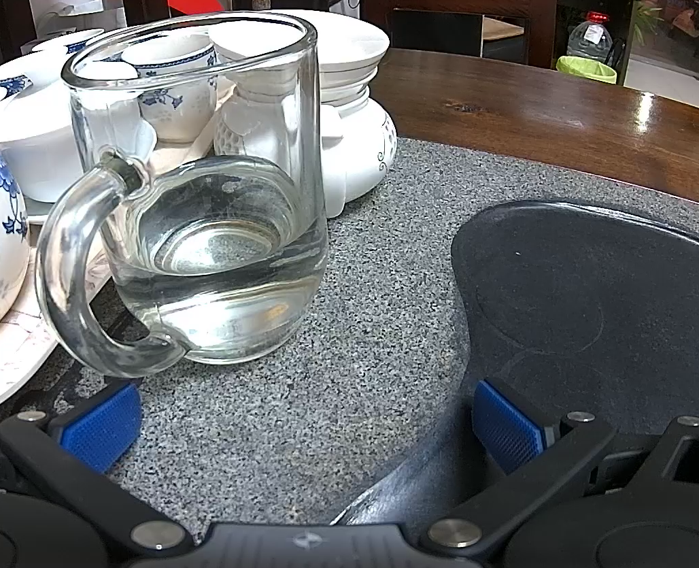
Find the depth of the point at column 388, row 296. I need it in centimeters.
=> Looks like 19.3 centimeters.
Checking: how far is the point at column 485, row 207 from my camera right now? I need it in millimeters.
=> Depth: 241 millimeters.
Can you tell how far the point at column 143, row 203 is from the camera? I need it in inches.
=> It's 4.6 inches away.
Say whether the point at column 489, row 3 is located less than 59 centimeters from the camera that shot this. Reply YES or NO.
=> NO
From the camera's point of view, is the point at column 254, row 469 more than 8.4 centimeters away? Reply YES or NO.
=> YES
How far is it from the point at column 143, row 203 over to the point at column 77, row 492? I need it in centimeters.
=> The distance is about 7.4 centimeters.
